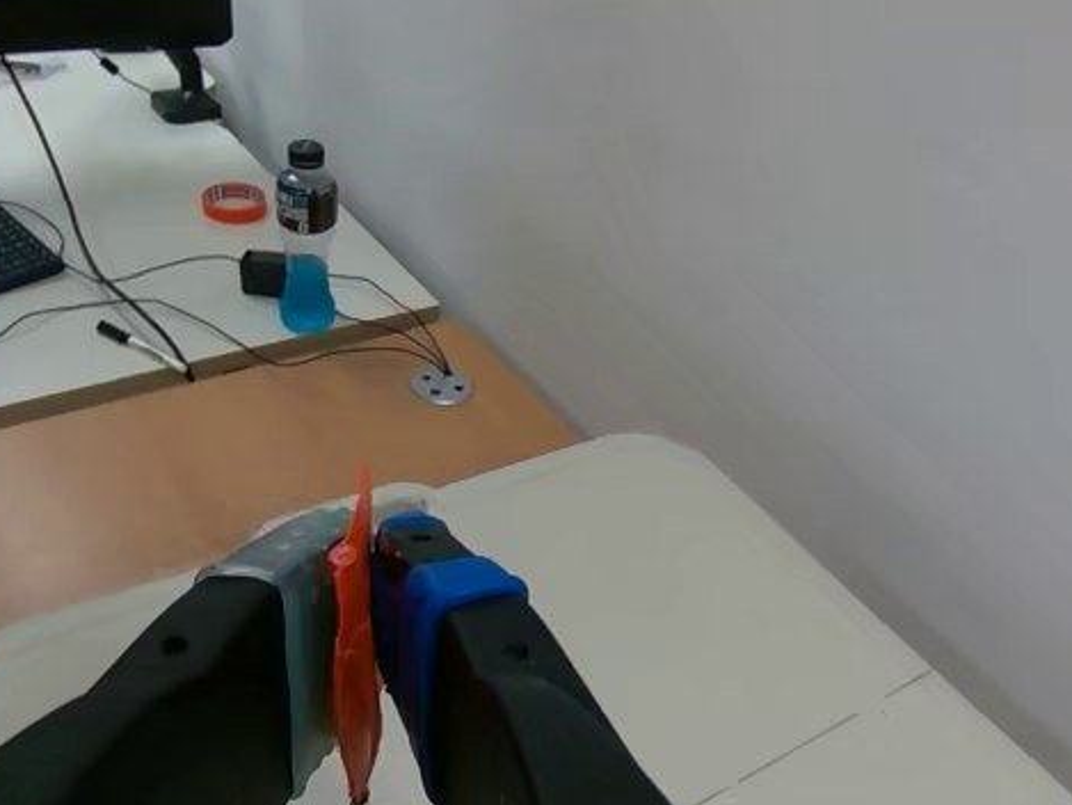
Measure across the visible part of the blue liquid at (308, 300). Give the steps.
Physical size: about 9.2 cm
Endpoints: (308, 257), (308, 332)
Size in pixels = 332 - 257 = 75 px
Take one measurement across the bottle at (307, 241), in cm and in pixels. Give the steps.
Physical size: about 22.8 cm
Endpoints: (307, 140), (307, 332)
Size in pixels = 332 - 140 = 192 px
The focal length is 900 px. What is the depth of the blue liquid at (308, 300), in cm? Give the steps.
Distance = focal length * physical size / size in pixels = 900 * 9.2 / 75 = 110.4 cm
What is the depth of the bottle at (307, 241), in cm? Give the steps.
Distance = focal length * physical size / size in pixels = 900 * 22.8 / 192 = 106.9 cm
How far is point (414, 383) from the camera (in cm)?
107.4
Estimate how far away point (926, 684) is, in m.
0.564
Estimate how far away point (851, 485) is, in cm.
74.9
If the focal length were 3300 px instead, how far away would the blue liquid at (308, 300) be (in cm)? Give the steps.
Distance = focal length * physical size / size in pixels = 3300 * 9.2 / 75 = 404.8 cm
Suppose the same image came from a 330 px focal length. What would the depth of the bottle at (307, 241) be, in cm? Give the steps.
Distance = focal length * physical size / size in pixels = 330 * 22.8 / 192 = 39.2 cm
